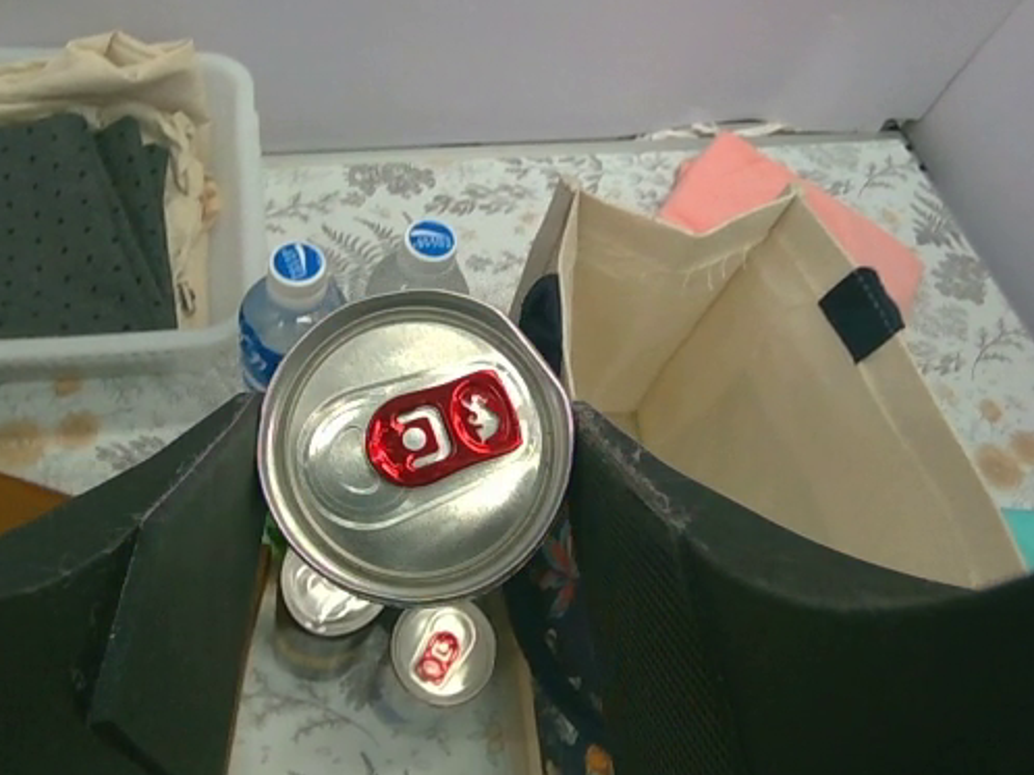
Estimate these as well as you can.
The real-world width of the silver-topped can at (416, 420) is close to 1.9 inches.
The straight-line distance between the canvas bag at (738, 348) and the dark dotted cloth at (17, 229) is 19.3 inches.
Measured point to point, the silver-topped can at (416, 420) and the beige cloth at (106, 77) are 21.6 inches apart.
